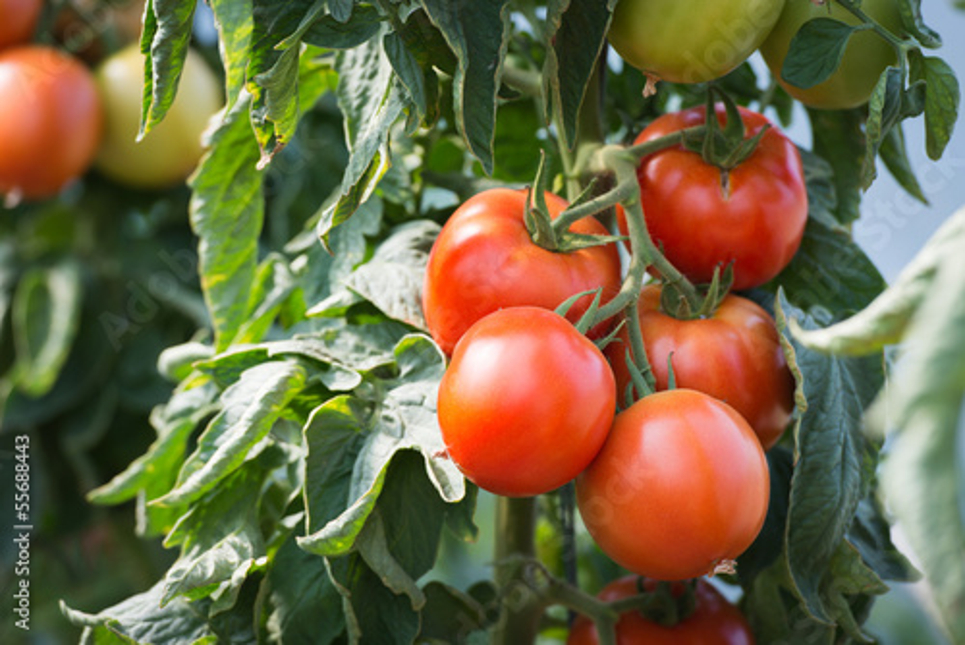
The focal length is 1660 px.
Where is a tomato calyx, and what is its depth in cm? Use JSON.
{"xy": [562, 223], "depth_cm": 63.5}
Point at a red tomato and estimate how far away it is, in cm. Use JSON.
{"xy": [508, 265], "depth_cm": 63.3}
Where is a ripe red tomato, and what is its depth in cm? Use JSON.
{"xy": [676, 487], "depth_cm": 60.1}
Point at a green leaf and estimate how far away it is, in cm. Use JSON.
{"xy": [827, 460], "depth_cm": 65.0}
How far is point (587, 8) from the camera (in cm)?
64.1
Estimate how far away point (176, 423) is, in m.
0.794
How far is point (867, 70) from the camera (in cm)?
67.2
